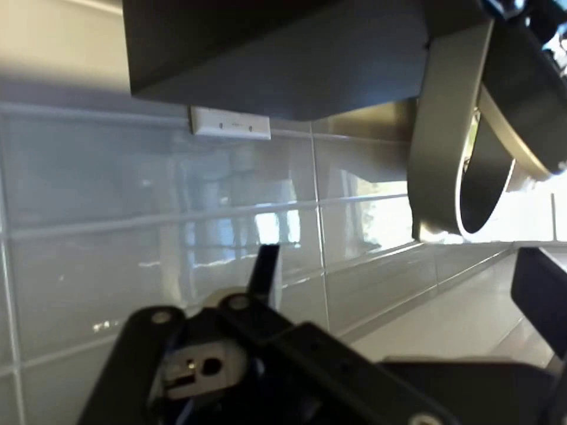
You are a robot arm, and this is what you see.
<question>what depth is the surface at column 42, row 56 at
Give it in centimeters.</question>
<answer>38.4 centimeters</answer>
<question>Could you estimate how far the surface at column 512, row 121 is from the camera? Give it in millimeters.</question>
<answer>228 millimeters</answer>
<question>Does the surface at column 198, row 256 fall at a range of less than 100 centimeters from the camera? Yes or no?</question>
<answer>yes</answer>
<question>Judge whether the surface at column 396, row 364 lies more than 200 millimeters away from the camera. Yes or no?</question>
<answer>no</answer>
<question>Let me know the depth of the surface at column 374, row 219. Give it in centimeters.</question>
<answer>77.9 centimeters</answer>
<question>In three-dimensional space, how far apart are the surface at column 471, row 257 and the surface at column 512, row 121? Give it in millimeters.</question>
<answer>1012 millimeters</answer>
